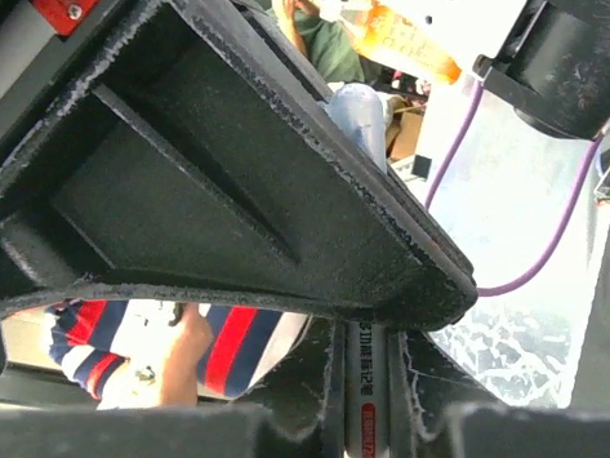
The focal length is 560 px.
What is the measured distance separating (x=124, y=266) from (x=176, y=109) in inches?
1.39

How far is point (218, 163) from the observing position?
0.11 m

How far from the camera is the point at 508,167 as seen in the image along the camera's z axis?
21.53 inches

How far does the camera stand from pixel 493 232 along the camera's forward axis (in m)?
0.54

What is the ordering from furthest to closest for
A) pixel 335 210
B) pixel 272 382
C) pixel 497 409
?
pixel 335 210 → pixel 272 382 → pixel 497 409

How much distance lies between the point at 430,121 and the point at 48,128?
75.8 centimetres

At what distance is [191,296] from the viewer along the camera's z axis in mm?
117

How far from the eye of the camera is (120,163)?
116mm

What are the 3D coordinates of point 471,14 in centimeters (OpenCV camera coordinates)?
(8.6, -11.1, 28.1)

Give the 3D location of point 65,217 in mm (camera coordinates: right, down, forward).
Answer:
(-49, -2, 121)

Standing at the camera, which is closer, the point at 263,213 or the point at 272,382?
the point at 272,382

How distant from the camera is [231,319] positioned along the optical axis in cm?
110.4

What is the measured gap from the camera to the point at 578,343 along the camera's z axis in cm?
37.6

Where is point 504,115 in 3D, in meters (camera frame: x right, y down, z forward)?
(0.218, -0.124, 0.587)

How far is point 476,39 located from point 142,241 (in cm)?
22.8

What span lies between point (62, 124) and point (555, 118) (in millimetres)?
246

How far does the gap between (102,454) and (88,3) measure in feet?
0.27

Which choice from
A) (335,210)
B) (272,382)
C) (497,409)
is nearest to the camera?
(497,409)

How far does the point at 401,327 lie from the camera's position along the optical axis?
0.11 metres

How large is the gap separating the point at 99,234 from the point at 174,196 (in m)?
0.02

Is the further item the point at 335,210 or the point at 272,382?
the point at 335,210

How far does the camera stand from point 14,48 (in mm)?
100
